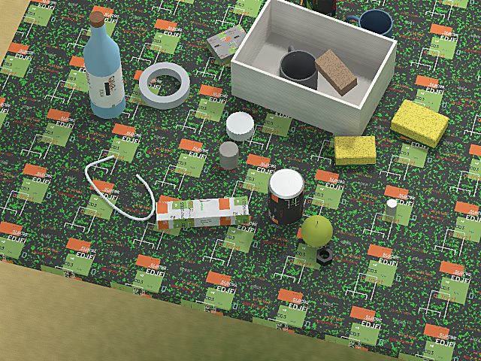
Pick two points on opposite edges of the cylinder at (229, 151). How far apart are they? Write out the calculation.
Physical size: about 6.0 cm
Endpoints: (229, 141), (229, 169)
Apparent size = 169 - 141 = 28 px
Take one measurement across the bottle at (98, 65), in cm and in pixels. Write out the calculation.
Physical size: about 7.5 cm
Endpoints: (85, 67), (120, 62)
Apparent size = sqrt((120 - 85)^2 + (67 - 62)^2) = 35 px
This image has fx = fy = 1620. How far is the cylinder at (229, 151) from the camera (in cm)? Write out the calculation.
Distance = focal length * physical size / apparent size = 1620 * 6.0 / 28 = 347.1 cm
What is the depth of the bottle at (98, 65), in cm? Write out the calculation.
Distance = focal length * physical size / apparent size = 1620 * 7.5 / 35 = 347.1 cm
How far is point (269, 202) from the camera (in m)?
3.329
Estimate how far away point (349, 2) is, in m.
3.692
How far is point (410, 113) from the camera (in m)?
3.474
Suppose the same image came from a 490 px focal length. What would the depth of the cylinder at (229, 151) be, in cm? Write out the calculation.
Distance = focal length * physical size / apparent size = 490 * 6.0 / 28 = 105.0 cm
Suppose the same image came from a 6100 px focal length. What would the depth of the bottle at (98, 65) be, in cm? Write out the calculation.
Distance = focal length * physical size / apparent size = 6100 * 7.5 / 35 = 1307.1 cm
